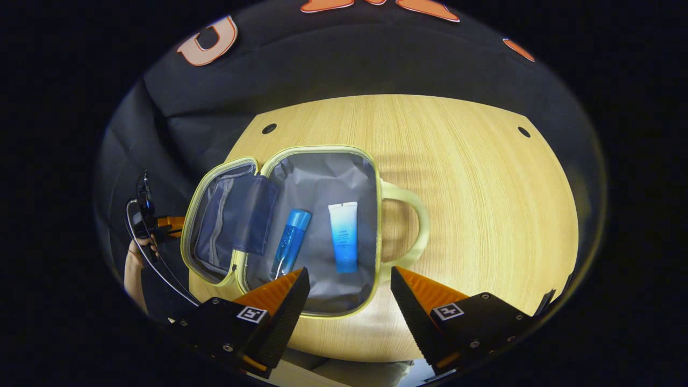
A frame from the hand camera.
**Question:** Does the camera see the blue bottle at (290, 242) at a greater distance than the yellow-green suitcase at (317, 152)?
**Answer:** no

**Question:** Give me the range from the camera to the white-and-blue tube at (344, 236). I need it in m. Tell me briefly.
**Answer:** Maybe 0.253 metres.

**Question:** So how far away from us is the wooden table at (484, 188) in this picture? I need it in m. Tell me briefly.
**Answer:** About 0.264 metres from the camera.

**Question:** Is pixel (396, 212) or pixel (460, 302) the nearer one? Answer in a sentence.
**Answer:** Pixel (460, 302) is the nearer one.

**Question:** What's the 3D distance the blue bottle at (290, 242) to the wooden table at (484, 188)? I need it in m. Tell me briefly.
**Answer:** Roughly 0.381 metres in a straight line.

